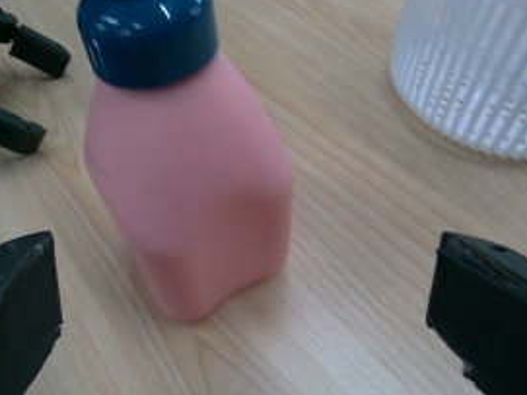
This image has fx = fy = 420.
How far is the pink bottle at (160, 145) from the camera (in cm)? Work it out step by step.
Actual span ≈ 6.0 cm
Endpoints: (91, 179), (258, 99)
Span in pixels = sqrt((258 - 91)^2 + (179 - 99)^2) = 185 px
Depth = focal length * actual span / span in pixels = 420 * 6.0 / 185 = 13.6 cm
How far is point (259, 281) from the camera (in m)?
0.20
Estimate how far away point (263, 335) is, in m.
0.18
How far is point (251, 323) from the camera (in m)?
0.19
